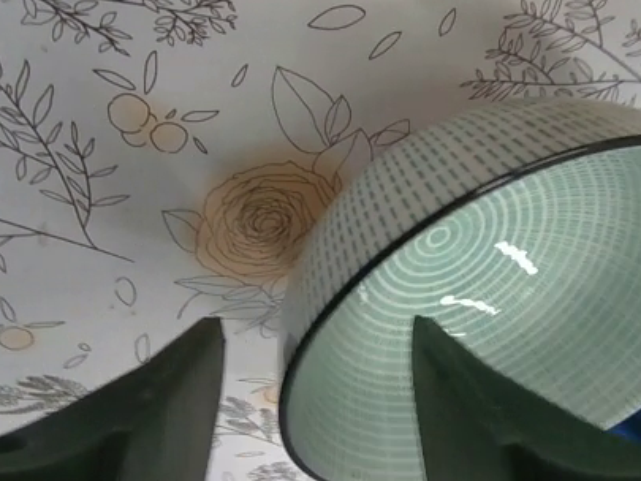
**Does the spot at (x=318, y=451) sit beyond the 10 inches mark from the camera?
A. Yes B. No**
B. No

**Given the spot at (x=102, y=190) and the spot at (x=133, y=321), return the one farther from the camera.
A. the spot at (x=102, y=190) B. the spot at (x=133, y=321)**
B. the spot at (x=133, y=321)

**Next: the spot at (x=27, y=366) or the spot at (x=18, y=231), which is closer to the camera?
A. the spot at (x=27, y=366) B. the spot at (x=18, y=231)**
B. the spot at (x=18, y=231)

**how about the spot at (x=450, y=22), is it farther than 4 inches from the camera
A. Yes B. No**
A. Yes

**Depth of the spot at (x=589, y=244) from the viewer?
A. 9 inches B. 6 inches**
B. 6 inches

